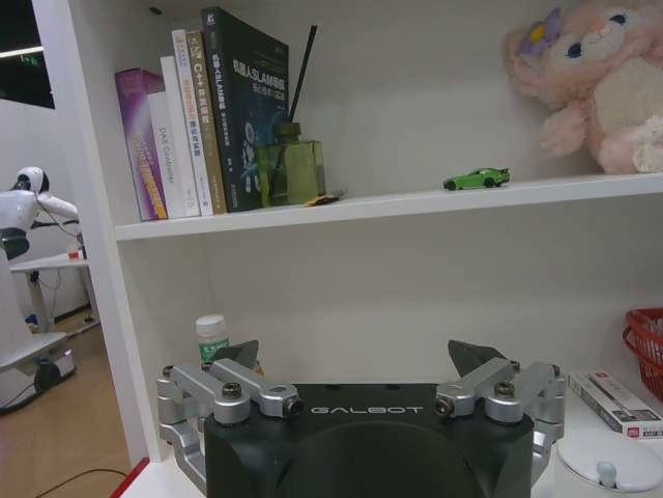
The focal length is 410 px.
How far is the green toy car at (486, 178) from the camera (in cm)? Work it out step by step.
Physical size ≈ 8.3 cm
Opposite edges: (443, 182), (511, 176)
Size in the image = √((511 − 443)² + (182 − 176)²) = 68 px
Distance from the camera = focal length × physical size ÷ size in the image = 410 × 8.3 ÷ 68 = 50.0 cm
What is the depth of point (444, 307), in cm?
71.7
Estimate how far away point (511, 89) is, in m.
0.634
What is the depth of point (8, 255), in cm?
245.8
